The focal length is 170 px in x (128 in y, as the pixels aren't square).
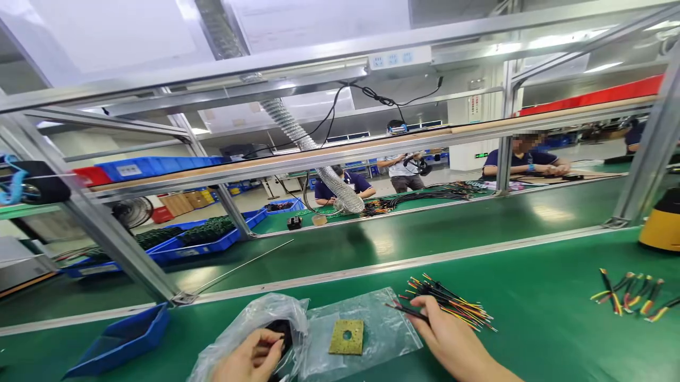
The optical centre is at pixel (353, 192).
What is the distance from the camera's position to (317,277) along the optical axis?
550 millimetres

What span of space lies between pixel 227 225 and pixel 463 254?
1.300 meters

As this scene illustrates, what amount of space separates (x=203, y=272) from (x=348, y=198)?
730 millimetres

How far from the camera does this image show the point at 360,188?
1.474 metres

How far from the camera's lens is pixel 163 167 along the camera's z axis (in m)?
0.466

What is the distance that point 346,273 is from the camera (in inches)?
21.78

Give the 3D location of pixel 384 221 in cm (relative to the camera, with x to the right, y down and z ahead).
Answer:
(17.0, 21.5, 93.8)

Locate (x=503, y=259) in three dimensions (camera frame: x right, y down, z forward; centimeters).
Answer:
(41.8, 24.9, 47.3)

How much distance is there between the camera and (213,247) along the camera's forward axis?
2.896ft

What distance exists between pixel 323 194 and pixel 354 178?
328 mm

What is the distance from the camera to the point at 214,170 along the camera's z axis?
0.421 metres

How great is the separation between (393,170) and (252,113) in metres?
1.457

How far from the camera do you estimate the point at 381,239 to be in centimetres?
82.3

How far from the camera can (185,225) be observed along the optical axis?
1.324m

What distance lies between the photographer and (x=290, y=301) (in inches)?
14.13

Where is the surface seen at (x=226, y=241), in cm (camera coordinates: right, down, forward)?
(-69.5, 35.8, 92.3)

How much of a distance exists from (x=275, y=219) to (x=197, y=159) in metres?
0.826
